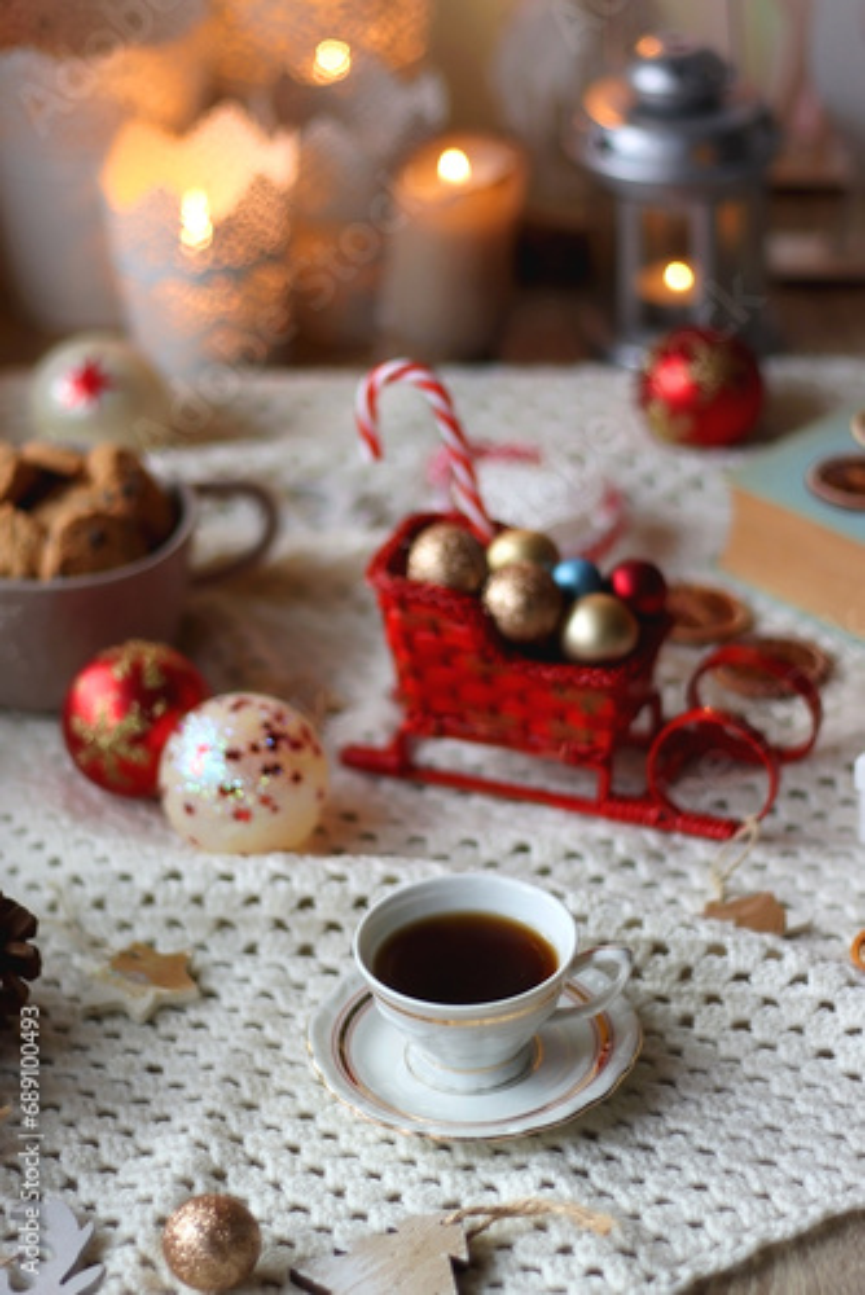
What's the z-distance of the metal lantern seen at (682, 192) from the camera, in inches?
Around 58.3 in.
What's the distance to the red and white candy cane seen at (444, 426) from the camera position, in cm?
Maybe 119.5 cm.
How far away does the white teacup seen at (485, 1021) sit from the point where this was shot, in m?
Close to 0.963 m.
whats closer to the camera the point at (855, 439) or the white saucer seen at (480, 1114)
I'd say the white saucer seen at (480, 1114).
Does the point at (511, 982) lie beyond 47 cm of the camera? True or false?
True
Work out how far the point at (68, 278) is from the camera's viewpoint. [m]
Maybe 1.650 m.
